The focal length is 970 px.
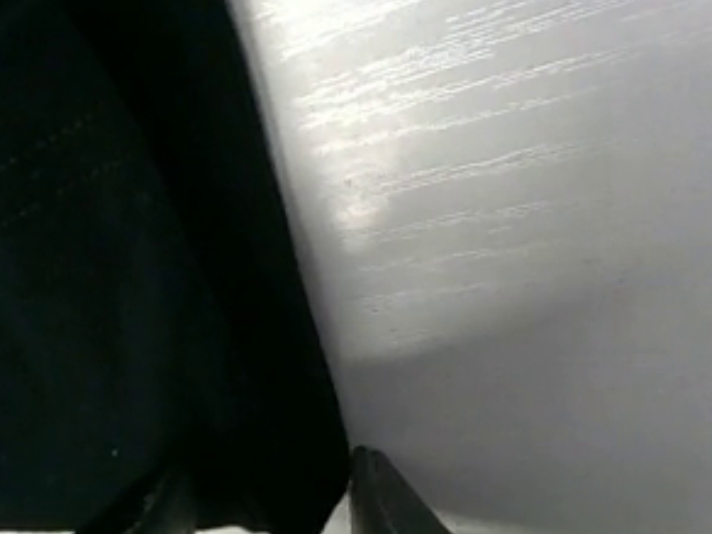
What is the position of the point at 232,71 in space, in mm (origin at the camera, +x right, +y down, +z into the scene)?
(-16, -25, 125)

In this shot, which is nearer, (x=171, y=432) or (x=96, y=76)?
(x=96, y=76)

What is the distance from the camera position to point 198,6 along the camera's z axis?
12.3 centimetres

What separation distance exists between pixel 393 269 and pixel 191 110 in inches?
1.35

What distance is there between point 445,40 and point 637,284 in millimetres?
38

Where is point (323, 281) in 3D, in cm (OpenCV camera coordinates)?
(-0.5, 0.2, 13.7)

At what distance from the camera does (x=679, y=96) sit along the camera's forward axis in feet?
0.36

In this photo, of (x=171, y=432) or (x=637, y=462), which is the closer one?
(x=637, y=462)

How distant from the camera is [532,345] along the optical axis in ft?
0.42

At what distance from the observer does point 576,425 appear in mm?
132

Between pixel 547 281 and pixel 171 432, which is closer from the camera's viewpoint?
pixel 547 281

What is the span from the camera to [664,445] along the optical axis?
0.13 metres

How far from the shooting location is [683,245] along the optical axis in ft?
0.38

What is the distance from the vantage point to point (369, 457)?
13.8 cm

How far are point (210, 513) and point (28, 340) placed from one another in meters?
0.04

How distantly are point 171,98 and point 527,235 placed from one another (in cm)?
5.0

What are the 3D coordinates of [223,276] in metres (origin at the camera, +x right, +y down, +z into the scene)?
(-0.019, 0.002, 0.137)

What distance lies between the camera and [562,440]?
0.13 meters

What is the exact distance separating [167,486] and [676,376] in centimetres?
6.7

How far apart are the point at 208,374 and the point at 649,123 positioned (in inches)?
2.82

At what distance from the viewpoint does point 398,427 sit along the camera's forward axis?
5.67 inches
